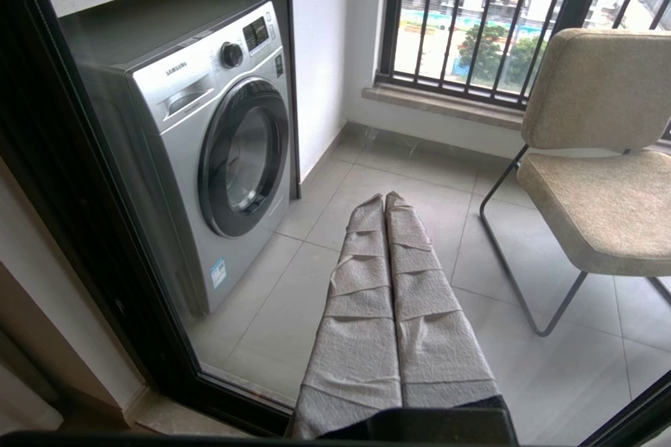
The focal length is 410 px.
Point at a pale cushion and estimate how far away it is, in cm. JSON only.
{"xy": [614, 74], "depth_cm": 129.0}
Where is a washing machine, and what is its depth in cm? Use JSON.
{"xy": [182, 64], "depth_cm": 87.2}
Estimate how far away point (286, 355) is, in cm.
123.8
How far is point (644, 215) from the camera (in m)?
1.188
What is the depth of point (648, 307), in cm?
140.9
